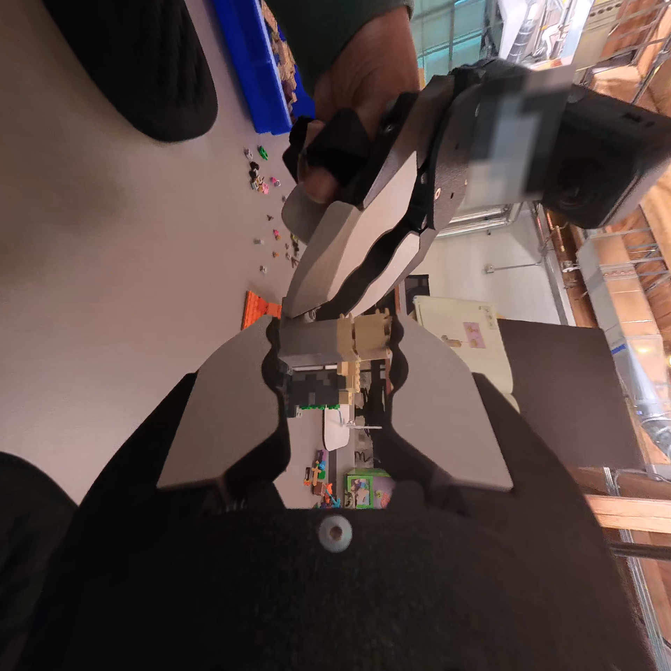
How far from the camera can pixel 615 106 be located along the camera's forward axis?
0.387ft

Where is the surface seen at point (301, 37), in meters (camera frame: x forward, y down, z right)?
(0.162, -0.172, -0.019)

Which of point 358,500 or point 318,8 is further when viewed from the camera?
point 358,500

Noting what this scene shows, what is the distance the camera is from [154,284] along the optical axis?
0.20 metres

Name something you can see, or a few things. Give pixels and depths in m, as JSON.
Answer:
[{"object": "black cushion", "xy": [145, 54], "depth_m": 0.191}, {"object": "blue bin", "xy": [254, 65], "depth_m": 0.313}]

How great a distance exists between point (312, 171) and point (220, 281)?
176mm

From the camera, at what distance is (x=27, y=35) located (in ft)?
0.48

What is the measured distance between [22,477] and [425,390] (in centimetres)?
17.2

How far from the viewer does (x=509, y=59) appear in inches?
166.07

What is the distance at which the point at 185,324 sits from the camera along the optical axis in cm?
22.8

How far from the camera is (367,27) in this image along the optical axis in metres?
0.15

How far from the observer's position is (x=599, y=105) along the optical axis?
12.1cm

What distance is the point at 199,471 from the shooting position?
0.06 meters

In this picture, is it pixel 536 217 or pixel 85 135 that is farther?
pixel 536 217

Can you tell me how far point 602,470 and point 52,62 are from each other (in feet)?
16.65

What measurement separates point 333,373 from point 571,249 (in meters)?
5.03

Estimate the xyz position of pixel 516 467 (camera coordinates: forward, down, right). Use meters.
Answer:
(0.064, 0.030, 0.041)

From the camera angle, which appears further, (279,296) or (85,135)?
(279,296)
